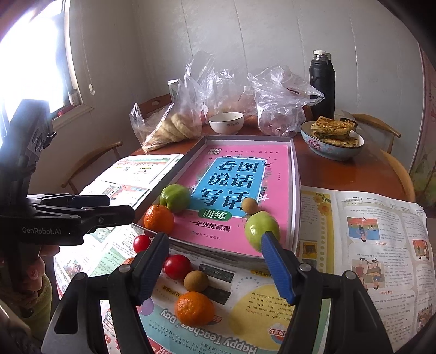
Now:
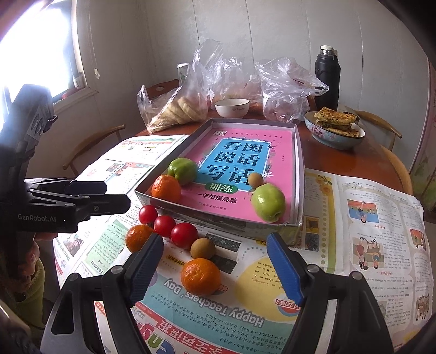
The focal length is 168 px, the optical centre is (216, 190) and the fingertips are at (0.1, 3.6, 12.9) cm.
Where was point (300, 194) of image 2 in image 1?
[297, 216]
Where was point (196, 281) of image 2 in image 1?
[189, 315]
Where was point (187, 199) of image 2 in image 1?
[181, 228]
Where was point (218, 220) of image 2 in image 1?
[211, 253]
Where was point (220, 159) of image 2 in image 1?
[214, 181]
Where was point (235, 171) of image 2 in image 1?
[228, 195]
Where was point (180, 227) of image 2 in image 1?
[173, 259]
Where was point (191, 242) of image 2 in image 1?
[184, 275]
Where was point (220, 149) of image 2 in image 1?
[214, 170]
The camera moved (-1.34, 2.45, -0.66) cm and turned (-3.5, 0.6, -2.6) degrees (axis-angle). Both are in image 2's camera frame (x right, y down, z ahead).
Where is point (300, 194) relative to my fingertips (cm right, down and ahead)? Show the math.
Match in image 1: (297, 216)
Lens distortion: too large to triangulate
Depth ≈ 19.4 cm
Right of the camera ≈ 10.8 cm
Down from the camera ≈ 0.5 cm
Offset = (right, down, depth) − fingertips = (10.8, 0.5, 19.4) − (0.1, 3.6, 12.9) = (10.7, -3.1, 6.5) cm
Would closing now pinch that exact spot? no
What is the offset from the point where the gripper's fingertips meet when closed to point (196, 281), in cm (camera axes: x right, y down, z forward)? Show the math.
Match in image 1: (189, 315)
Lens distortion: too large to triangulate
Depth ≈ 13.3 cm
Right of the camera ≈ -1.8 cm
Down from the camera ≈ 8.1 cm
Offset = (right, down, depth) − fingertips = (-1.8, 8.1, 13.3) − (0.1, 3.6, 12.9) = (-1.9, 4.5, 0.4) cm
Would closing now pinch that exact spot? no
